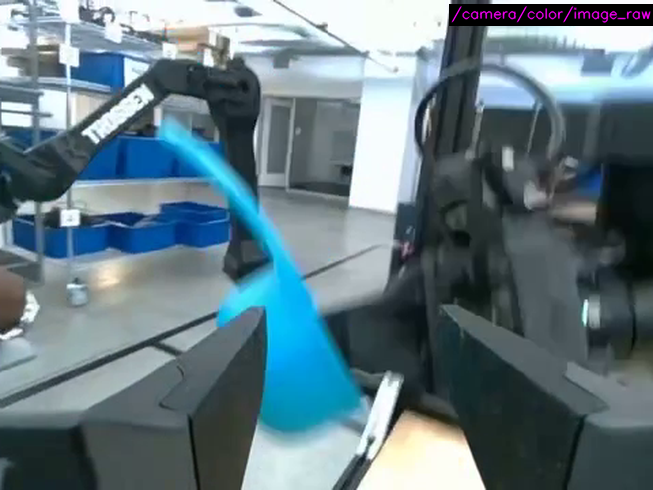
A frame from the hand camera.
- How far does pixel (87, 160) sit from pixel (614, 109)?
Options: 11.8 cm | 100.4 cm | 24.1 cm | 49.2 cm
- 49.2 cm
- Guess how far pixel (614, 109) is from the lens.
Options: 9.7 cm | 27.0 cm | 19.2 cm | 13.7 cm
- 19.2 cm
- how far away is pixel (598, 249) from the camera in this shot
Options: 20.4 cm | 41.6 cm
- 20.4 cm
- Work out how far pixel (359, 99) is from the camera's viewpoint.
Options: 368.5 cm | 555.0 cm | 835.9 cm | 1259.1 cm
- 555.0 cm
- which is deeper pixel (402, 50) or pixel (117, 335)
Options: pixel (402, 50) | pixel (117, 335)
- pixel (402, 50)
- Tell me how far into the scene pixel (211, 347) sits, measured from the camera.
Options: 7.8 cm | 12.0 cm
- 7.8 cm
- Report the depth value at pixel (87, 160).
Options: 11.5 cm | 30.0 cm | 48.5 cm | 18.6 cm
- 48.5 cm
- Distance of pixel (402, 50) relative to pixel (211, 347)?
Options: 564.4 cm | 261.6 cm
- 564.4 cm
